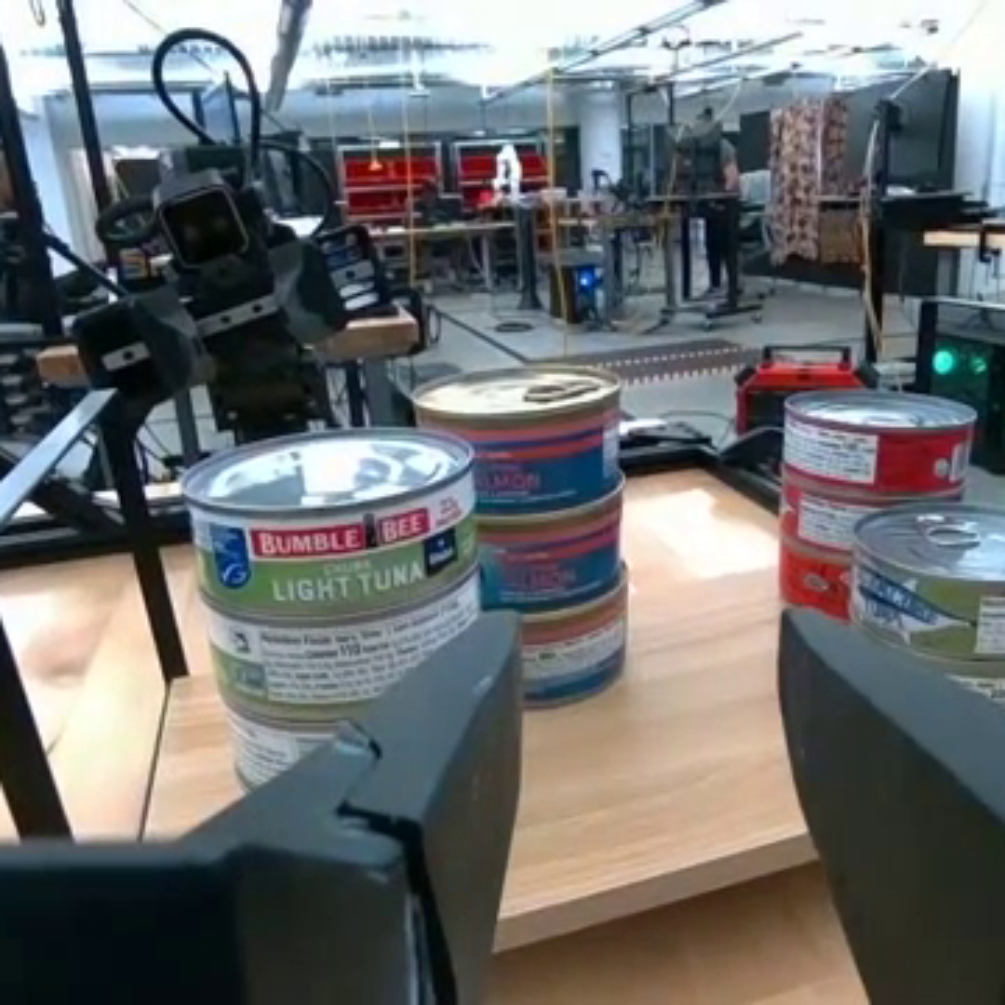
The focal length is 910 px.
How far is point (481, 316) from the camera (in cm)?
439.3
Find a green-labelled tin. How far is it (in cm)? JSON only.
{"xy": [970, 570], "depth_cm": 32.9}
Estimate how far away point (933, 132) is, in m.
3.982
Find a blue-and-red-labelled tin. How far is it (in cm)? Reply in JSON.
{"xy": [537, 414], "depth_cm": 34.8}
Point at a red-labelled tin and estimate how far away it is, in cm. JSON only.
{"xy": [877, 442], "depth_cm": 41.4}
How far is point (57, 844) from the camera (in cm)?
3.6
